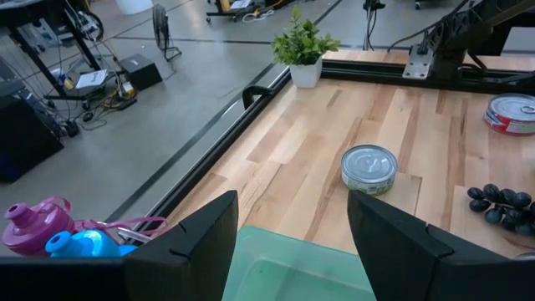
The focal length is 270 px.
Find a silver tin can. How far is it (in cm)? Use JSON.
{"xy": [369, 160], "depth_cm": 43.2}
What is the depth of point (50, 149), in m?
2.296
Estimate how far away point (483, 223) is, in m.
0.357
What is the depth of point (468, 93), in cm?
56.8
